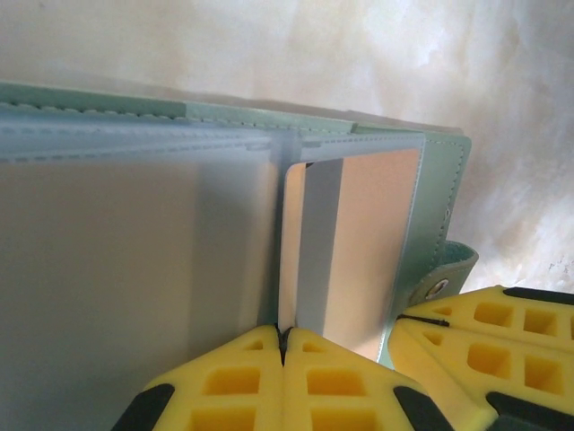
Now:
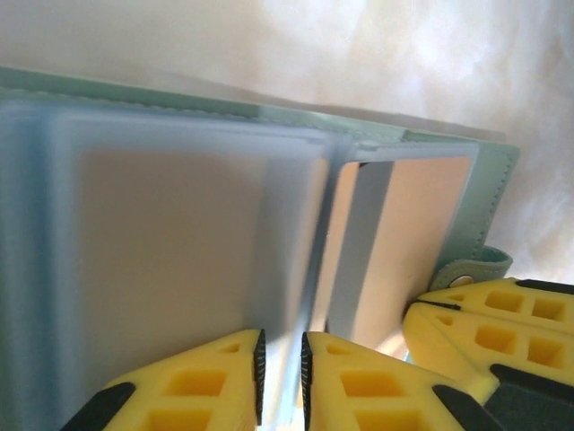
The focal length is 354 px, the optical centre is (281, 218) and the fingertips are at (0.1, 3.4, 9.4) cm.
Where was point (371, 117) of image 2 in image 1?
[319, 111]
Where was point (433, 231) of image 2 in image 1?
[393, 229]
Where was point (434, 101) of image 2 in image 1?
[389, 92]
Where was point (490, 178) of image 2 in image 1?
[443, 170]
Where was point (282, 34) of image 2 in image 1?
[207, 20]
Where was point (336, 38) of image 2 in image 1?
[273, 23]
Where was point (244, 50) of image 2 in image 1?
[163, 40]
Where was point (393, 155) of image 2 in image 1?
[339, 151]
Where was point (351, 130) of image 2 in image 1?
[294, 126]
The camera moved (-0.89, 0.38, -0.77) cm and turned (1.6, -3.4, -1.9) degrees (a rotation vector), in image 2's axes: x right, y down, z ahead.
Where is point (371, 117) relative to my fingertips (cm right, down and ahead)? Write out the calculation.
Match in image 1: (319, 111)
Lens distortion: small
With the camera's turn undone = (319, 111) rotated by (-1.6, 3.4, 1.9) degrees = (343, 123)
Shift in x = 343 - 371 = -28 px
Pixels from centre = 343 - 281 = 62 px
Depth = (focal length * move right - pixels from centre * move ahead) / shift = (354 * (-0.89) - 62 * (-0.77)) / (-28) = (-315.06 - (-47.74)) / (-28) = -267.32 / (-28) = 9.5 cm
Right of the camera = (x - centre x) * depth / focal length = (371 - 281) * 9.5 / 354 = 2.4 cm
Down from the camera = (y - centre y) * depth / focal length = (117 - 218) * 9.5 / 354 = -2.7 cm
From the fingertips = (right, down, depth) - fingertips = (2.4, -2.7, 9.5) - (0.1, 3.4, 9.4) = (2.3, -6.1, 0.1) cm
Would the fingertips close on that exact spot? no
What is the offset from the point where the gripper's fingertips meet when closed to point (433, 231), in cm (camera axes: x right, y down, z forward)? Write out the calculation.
Match in image 1: (393, 229)
Lens distortion: small
With the camera's turn undone = (393, 229) rotated by (-1.6, 3.4, 1.9) degrees = (416, 243)
Shift in x = 416 - 433 = -17 px
Pixels from centre = 416 - 281 = 135 px
Depth = (focal length * move right - pixels from centre * move ahead) / shift = (354 * (-0.89) - 135 * (-0.77)) / (-17) = (-315.06 - (-103.95)) / (-17) = -211.11 / (-17) = 12.4 cm
Right of the camera = (x - centre x) * depth / focal length = (433 - 281) * 12.4 / 354 = 5.3 cm
Down from the camera = (y - centre y) * depth / focal length = (231 - 218) * 12.4 / 354 = 0.5 cm
From the fingertips = (right, down, depth) - fingertips = (5.3, 0.5, 12.4) - (0.1, 3.4, 9.4) = (5.2, -2.9, 3.0) cm
Would the fingertips close on that exact spot? no
